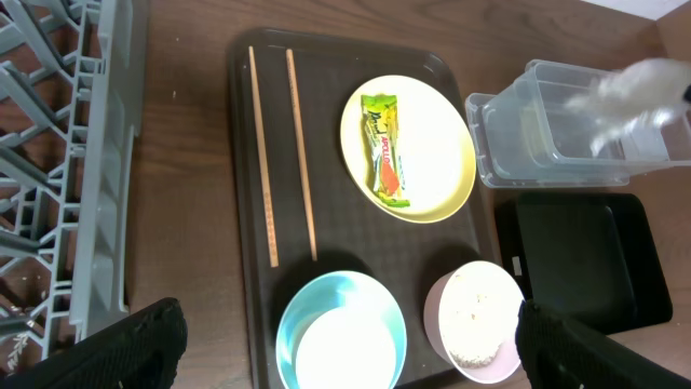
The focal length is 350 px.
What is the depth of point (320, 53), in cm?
42.2
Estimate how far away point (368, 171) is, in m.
0.41
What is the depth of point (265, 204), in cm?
35.1
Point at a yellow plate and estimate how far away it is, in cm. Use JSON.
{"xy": [435, 142], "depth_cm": 45.4}
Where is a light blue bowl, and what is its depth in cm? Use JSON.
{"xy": [339, 290], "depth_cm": 31.4}
